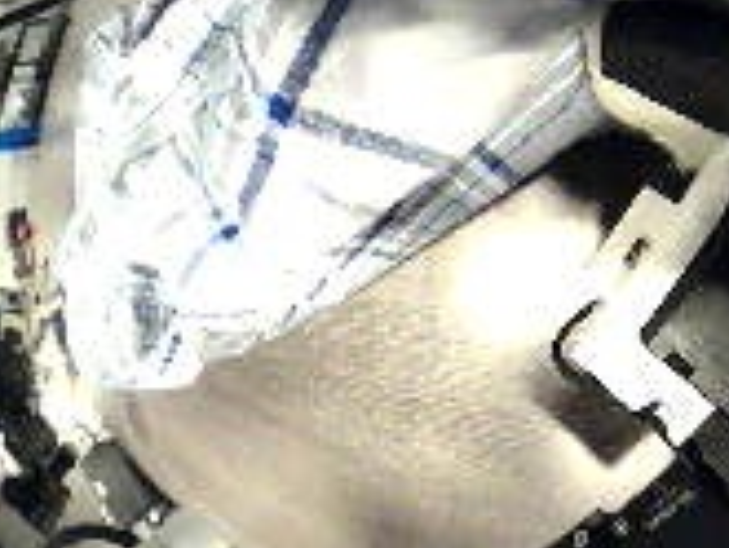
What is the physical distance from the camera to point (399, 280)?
4.64 inches

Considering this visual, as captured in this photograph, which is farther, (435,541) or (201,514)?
(201,514)

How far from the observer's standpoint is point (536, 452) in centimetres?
9.5

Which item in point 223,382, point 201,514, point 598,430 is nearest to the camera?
point 598,430

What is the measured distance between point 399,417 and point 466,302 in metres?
0.06

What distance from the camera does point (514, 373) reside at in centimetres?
9.7

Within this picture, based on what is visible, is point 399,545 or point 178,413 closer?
point 399,545

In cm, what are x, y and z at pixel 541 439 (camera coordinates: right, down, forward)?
(5.8, 5.7, 9.4)

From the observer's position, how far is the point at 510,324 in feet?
0.32

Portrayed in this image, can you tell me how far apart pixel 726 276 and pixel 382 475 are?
15.8 centimetres

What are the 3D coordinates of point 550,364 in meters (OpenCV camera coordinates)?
(0.057, 0.028, 0.090)

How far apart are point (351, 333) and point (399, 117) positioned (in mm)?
81

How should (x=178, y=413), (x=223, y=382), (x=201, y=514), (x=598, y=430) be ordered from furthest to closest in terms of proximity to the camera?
(x=201, y=514) > (x=178, y=413) > (x=223, y=382) > (x=598, y=430)

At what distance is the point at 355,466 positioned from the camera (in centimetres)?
14.8

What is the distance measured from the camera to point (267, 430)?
0.18 metres

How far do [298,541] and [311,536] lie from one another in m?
0.02

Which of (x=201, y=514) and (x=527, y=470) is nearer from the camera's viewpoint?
(x=527, y=470)

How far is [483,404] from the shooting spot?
105 millimetres

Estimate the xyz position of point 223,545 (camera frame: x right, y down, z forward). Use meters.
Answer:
(-0.262, 0.403, 0.426)

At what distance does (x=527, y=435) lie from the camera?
9.7cm

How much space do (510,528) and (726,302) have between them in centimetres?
12.3

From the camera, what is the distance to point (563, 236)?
8.4 centimetres

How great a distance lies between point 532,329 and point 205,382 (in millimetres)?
208
